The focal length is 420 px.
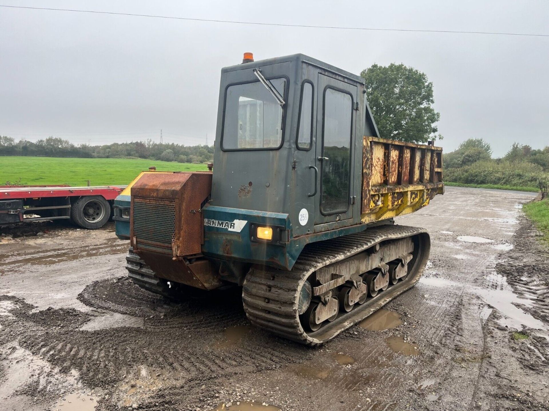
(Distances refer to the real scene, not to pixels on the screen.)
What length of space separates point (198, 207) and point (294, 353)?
1.84 m

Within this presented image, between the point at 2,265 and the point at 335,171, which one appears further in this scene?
the point at 2,265

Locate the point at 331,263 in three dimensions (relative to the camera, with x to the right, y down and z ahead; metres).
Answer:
(0.64, 0.66, 4.74)

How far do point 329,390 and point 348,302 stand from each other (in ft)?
5.92

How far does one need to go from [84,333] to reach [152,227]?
1.56 m

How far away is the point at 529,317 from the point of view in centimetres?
577

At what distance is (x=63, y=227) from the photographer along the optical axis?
12.1 meters

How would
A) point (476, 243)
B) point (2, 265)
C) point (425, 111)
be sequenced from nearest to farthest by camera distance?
point (2, 265), point (476, 243), point (425, 111)

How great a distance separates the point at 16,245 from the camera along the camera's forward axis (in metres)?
9.86

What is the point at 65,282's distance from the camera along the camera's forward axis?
677 centimetres

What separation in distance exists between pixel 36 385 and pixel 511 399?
13.6 ft

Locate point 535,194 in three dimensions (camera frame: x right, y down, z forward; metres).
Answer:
(19.32, -0.84, 30.89)

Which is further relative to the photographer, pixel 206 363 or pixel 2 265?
pixel 2 265

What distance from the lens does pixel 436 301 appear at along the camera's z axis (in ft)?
21.0

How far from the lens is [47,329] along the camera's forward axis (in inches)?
191

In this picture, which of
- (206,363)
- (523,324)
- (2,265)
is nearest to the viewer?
(206,363)

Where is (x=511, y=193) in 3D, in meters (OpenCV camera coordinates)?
(18.10, -0.95, 31.95)

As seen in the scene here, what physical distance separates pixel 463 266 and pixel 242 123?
645 cm

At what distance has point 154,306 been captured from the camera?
18.5ft

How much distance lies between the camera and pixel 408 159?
263 inches

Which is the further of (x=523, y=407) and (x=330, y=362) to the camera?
(x=330, y=362)

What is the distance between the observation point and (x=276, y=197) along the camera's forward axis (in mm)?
3914

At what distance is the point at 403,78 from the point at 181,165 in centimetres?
2017
